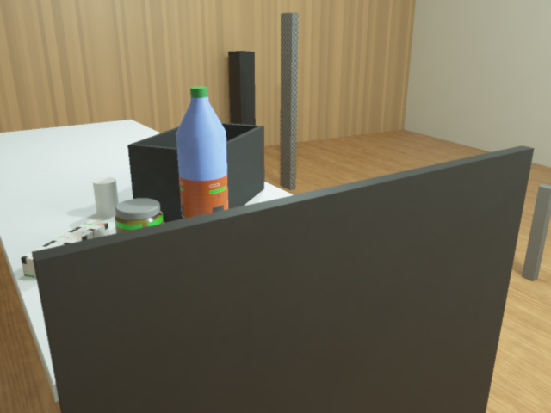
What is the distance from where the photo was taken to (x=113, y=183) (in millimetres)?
1128

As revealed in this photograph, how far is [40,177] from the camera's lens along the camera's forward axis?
143.4cm

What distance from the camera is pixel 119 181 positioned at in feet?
4.605

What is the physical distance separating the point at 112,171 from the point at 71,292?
1139 millimetres

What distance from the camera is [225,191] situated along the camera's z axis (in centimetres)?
92.5

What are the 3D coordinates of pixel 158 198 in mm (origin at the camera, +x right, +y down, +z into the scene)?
(-256, -18, 1097)

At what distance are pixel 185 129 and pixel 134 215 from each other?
0.568 feet

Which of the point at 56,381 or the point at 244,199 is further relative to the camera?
the point at 244,199

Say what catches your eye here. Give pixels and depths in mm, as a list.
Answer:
- cylinder (105, 196): 1124 mm

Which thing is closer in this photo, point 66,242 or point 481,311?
point 481,311

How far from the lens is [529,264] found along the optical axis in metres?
2.221

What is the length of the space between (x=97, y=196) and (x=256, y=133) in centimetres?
40.1

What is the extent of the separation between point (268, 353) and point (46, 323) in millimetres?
243

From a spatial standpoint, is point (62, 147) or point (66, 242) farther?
point (62, 147)

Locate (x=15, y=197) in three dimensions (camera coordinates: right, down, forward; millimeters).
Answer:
(-662, -23, 1271)

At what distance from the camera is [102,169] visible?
4.956 feet

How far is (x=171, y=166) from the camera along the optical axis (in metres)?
1.058

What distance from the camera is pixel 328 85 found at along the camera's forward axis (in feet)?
15.791
